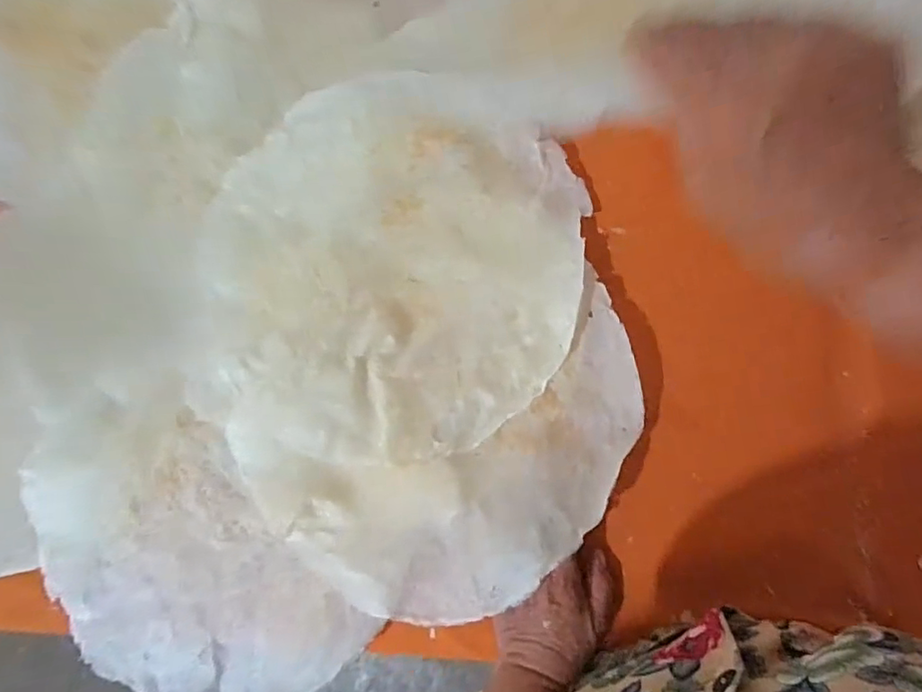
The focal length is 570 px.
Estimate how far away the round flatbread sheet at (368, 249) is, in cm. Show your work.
Edge pixels: (200, 271), (582, 271)
Actual span: about 34.4 cm
Apparent span = 582 - 200 = 382 px
Depth = focal length * actual span / apparent span = 570 * 34.4 / 382 = 51.3 cm
